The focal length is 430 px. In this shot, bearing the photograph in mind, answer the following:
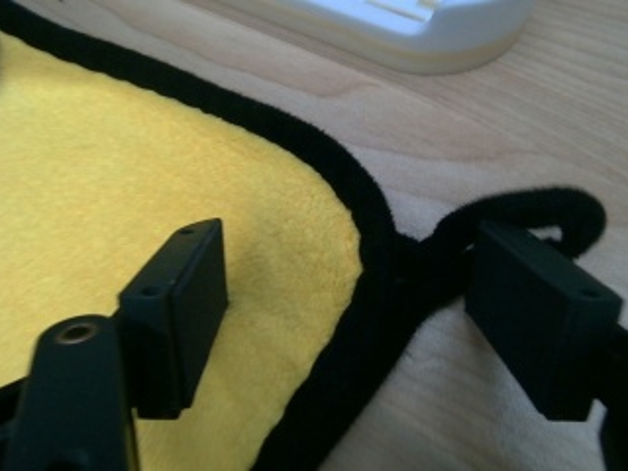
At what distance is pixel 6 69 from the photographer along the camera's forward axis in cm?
15.1

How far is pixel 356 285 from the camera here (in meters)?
0.093

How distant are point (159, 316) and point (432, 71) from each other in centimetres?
11.7

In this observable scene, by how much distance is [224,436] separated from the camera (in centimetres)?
9.8

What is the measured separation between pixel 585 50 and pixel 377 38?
6.9cm

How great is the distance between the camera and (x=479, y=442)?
3.66 inches

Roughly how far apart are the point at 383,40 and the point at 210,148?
0.220 feet

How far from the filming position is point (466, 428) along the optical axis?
0.094m

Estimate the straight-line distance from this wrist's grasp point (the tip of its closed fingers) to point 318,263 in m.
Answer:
0.018

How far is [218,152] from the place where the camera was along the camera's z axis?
0.111 m

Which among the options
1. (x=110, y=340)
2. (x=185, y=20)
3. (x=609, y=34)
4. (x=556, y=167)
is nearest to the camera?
(x=110, y=340)

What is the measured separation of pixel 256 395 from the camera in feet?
0.329

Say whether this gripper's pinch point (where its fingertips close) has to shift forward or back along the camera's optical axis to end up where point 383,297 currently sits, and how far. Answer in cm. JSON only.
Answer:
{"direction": "back", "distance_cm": 2.4}

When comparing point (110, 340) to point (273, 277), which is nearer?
point (110, 340)

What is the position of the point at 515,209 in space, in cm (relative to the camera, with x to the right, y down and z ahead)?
(4.7, -0.6, 10.0)

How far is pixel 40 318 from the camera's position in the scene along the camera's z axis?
0.100 meters

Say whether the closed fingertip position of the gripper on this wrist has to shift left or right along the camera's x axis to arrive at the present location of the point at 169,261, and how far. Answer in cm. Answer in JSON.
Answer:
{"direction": "left", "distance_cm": 3.4}

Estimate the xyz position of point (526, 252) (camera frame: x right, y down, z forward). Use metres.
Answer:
(0.038, 0.003, 0.077)

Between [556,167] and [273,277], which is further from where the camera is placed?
[556,167]

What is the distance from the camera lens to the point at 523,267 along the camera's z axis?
0.241ft

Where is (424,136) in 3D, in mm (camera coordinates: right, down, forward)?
(34, -30, 130)

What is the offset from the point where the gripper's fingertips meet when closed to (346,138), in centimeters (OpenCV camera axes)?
(0.1, -3.6, 2.0)

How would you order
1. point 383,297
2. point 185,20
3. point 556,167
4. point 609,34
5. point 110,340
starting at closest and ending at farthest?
point 110,340 → point 383,297 → point 556,167 → point 609,34 → point 185,20

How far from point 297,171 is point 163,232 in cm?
3.5

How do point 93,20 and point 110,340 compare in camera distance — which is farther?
point 93,20
